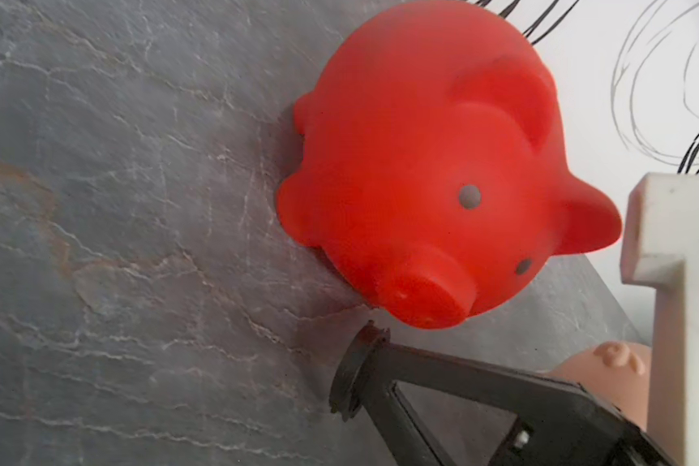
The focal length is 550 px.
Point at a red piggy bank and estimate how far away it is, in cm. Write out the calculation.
Position in the image: (435, 196)
Edge pixels: (353, 33), (499, 303)
Size in pixels = √((499 − 353)² + (303 − 33)²) = 307 px
Actual size ≈ 10.4 cm
Distance = focal length × actual size ÷ size in pixels = 550 × 10.4 ÷ 307 = 18.6 cm
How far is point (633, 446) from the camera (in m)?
0.16
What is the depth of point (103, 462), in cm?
13.8
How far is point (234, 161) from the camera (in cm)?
20.2
